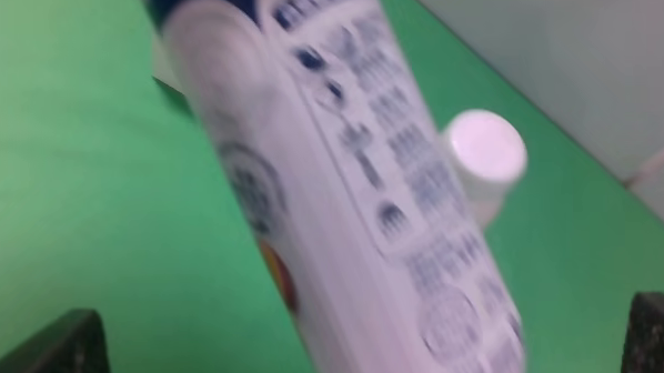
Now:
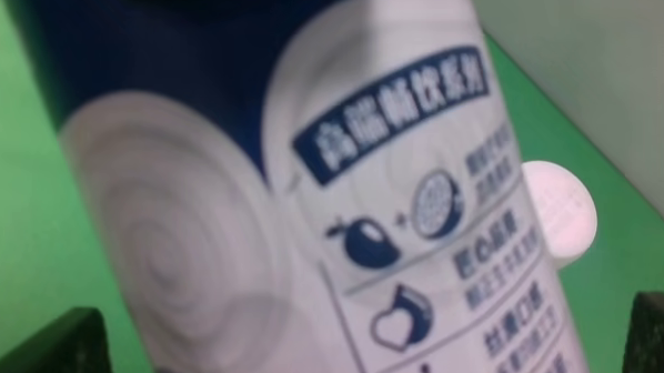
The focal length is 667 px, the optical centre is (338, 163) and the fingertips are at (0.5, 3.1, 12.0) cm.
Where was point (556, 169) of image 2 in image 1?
[491, 115]
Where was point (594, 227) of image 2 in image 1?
[523, 162]
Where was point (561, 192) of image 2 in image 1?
[495, 134]
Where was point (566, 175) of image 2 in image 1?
[500, 121]
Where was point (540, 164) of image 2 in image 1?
[479, 114]
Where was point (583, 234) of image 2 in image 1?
[511, 166]
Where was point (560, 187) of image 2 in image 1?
[494, 130]
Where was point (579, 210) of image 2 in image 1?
[509, 147]
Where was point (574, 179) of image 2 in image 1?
[508, 124]
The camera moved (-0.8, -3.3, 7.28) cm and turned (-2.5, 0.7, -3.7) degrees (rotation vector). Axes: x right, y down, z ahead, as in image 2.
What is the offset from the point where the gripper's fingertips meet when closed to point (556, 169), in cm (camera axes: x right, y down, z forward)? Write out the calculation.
Match in image 1: (491, 115)
Lens distortion: small
Without the rotation = (491, 115) rotated by (2.5, -0.7, 3.7) degrees = (487, 96)
Disparity in y = 96 - 169 = -73 px
Pixels from centre = 96 - 163 = -67 px
Depth = (focal length * move down - pixels from centre * move ahead) / disparity = (667 * (-3.3) - (-67) * 7.28) / (-73) = (-2201.1 - (-487.76)) / (-73) = -1713.34 / (-73) = 23.5 cm
Right of the camera = (x - centre x) * depth / focal length = (556 - 338) * 23.5 / 667 = 7.7 cm
Down from the camera = (y - centre y) * depth / focal length = (169 - 163) * 23.5 / 667 = 0.2 cm
From the fingertips = (right, down, depth) - fingertips = (7.7, 0.2, 23.5) - (0.5, 3.1, 12.0) = (7.2, -2.9, 11.5) cm
Between the fingers? no
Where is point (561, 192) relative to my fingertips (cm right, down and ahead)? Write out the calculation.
Match in image 1: (495, 134)
Lens distortion: small
Without the rotation = (495, 134) rotated by (2.5, -0.7, 3.7) degrees = (489, 115)
Disparity in y = 115 - 192 = -77 px
Pixels from centre = 115 - 163 = -48 px
Depth = (focal length * move down - pixels from centre * move ahead) / disparity = (667 * (-3.3) - (-48) * 7.28) / (-77) = (-2201.1 - (-349.44)) / (-77) = -1851.66 / (-77) = 24.0 cm
Right of the camera = (x - centre x) * depth / focal length = (561 - 338) * 24.0 / 667 = 8.0 cm
Down from the camera = (y - centre y) * depth / focal length = (192 - 163) * 24.0 / 667 = 1.0 cm
From the fingertips = (right, down, depth) - fingertips = (8.0, 1.0, 24.0) - (0.5, 3.1, 12.0) = (7.5, -2.1, 12.0) cm
Between the fingers? no
